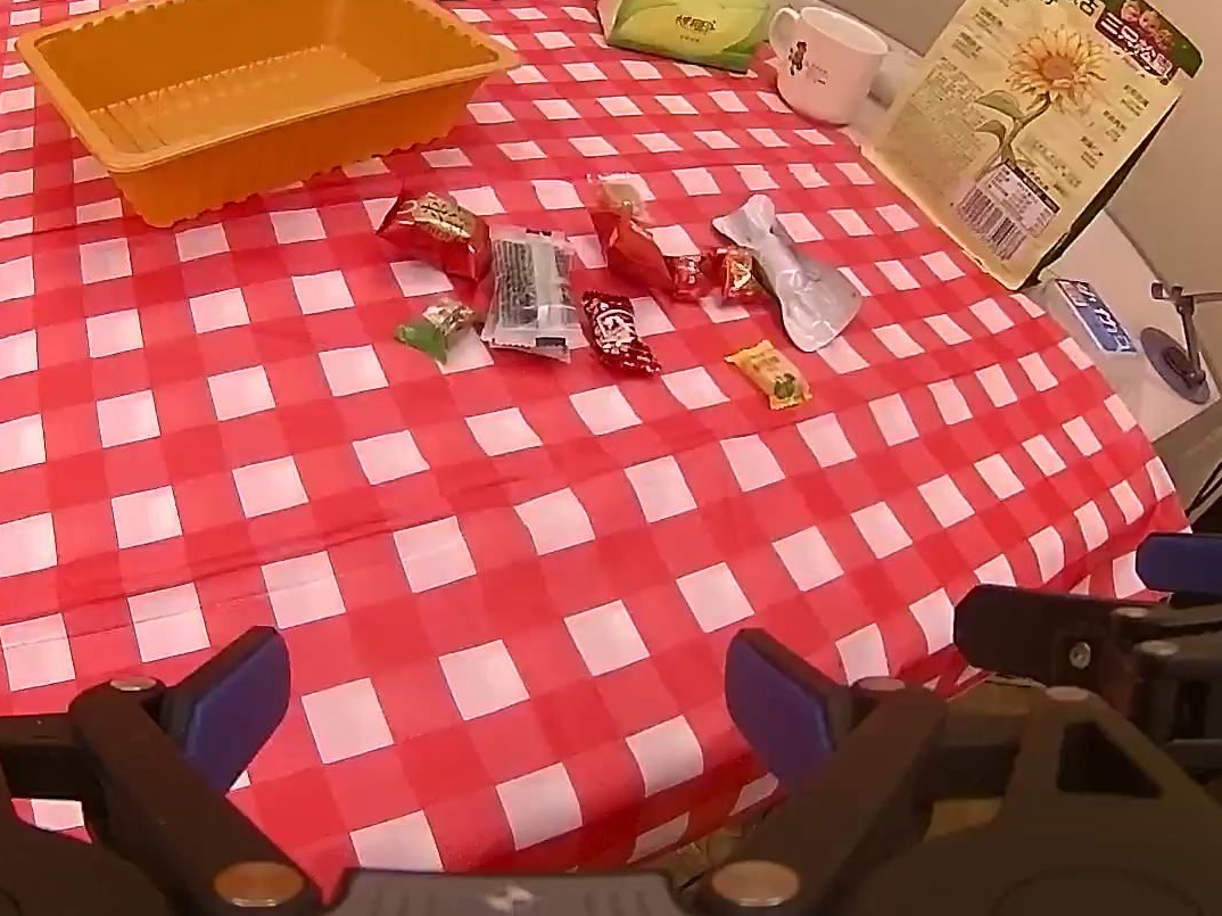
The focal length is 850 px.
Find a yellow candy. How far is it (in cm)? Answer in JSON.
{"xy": [770, 376], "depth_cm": 43.4}
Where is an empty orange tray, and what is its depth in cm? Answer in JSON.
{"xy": [258, 91], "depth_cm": 54.5}
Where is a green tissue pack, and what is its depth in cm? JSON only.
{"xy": [685, 6], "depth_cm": 64.7}
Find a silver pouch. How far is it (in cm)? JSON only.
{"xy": [793, 279], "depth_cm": 48.3}
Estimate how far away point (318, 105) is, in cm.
42.7
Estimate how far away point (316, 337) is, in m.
0.41
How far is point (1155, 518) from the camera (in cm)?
46.1
